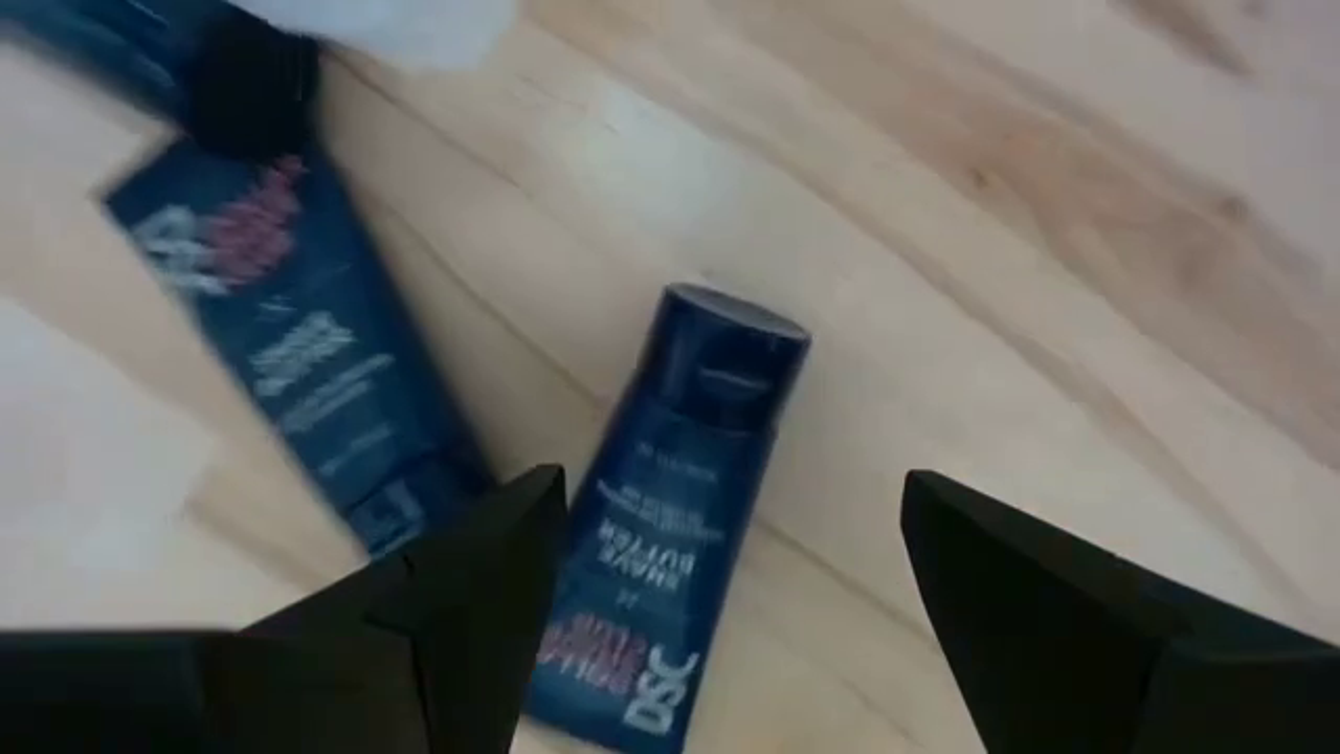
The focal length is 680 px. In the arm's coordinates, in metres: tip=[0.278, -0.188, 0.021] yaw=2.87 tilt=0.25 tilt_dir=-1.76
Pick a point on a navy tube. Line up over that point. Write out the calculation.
Navy tube: at (668, 530)
Where the gripper would land: (736, 485)
Error right in the image ≈ -0.011 m
Error up in the image ≈ -0.007 m
Image right, in the arm's axes = (cos(yaw), sin(yaw)) = (cos(2.87), sin(2.87)) = (-0.963, 0.268)
Image up, in the arm's axes = (-sin(yaw), cos(yaw)) = (-0.268, -0.963)
Move = error right * image right + error up * image up = -0.011 * (-0.963, 0.268) + (-0.007) * (-0.268, -0.963) = (0.012, 0.004) m
Target = tip + move = (0.278, -0.188) + (0.012, 0.004) = (0.290, -0.184) m
Length of the move = sqrt(0.012^2 + 0.004^2) = 0.013 m
Lined up to begin with (within 0.02 m)? 0.013 < 0.02, so yes
